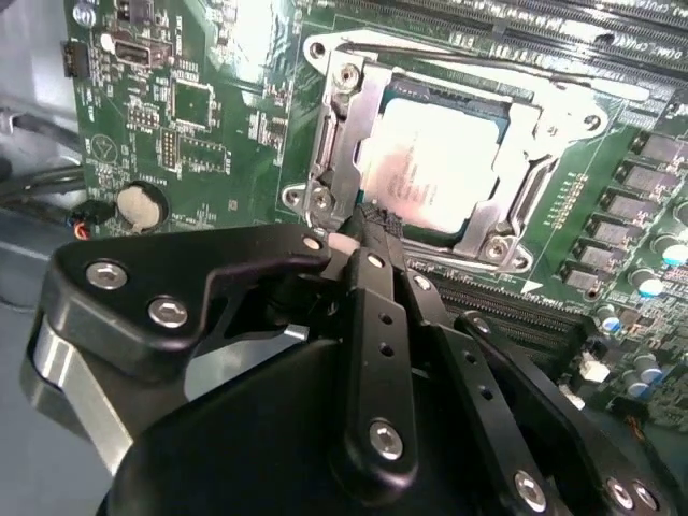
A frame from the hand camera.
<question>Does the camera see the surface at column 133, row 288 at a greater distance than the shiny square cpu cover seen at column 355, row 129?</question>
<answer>Nope.</answer>
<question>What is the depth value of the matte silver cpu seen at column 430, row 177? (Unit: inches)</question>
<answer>Approx. 5.9 in.</answer>
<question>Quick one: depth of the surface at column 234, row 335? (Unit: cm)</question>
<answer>Approx. 10.0 cm.</answer>
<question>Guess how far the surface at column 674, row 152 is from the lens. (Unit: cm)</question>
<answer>Approx. 13.1 cm.</answer>
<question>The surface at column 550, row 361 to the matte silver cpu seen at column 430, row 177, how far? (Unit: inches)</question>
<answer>Approx. 3.9 in.</answer>
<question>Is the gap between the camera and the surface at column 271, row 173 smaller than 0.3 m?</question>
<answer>Yep.</answer>
